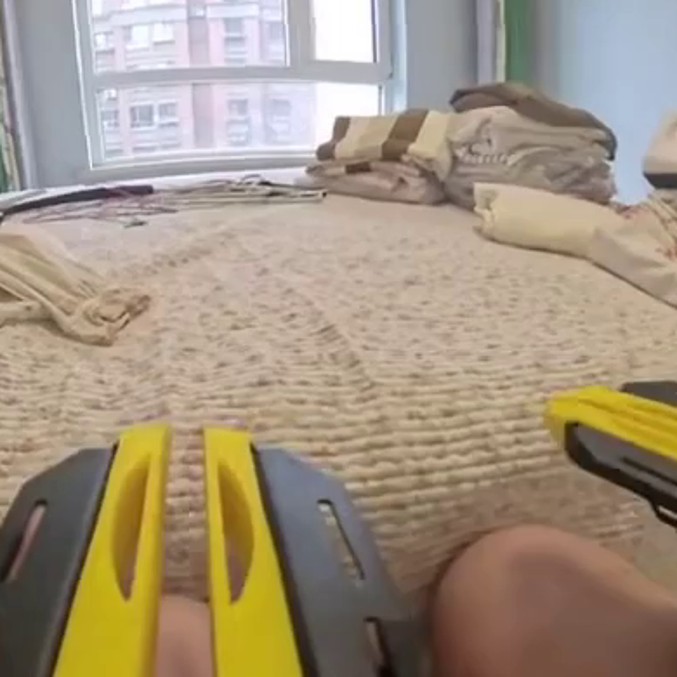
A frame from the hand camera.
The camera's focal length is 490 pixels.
Looking at this photo, what's the depth of point (x=511, y=379)?
a. 5.9cm
b. 21.7cm
c. 41.7cm
d. 11.3cm
Answer: c
nearer the camera? point (x=445, y=492) or point (x=356, y=134)
a. point (x=445, y=492)
b. point (x=356, y=134)
Answer: a
How far does point (x=512, y=518) sit from point (x=490, y=473)?
a. 4.3cm
b. 1.3cm
c. 2.3cm
Answer: a
